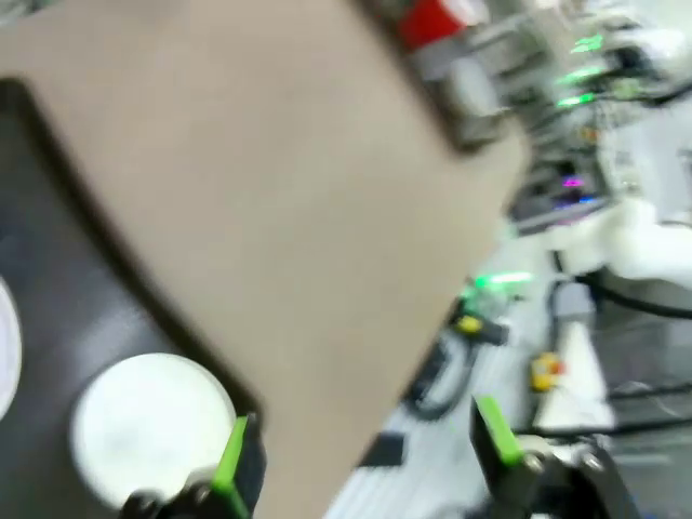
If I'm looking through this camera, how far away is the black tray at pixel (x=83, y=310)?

About 254 millimetres.

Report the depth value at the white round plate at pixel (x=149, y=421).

About 259 millimetres.

